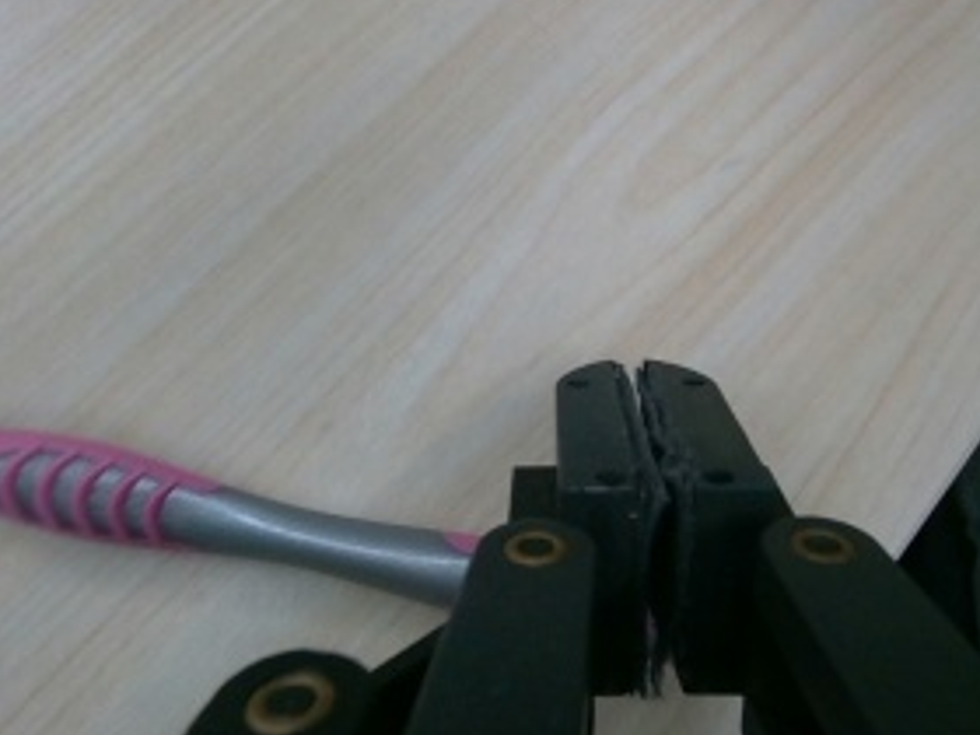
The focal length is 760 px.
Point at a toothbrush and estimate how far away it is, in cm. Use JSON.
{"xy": [92, 495], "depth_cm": 10.5}
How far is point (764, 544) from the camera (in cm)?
7.0
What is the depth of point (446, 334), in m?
0.120
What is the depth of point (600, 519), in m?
0.075
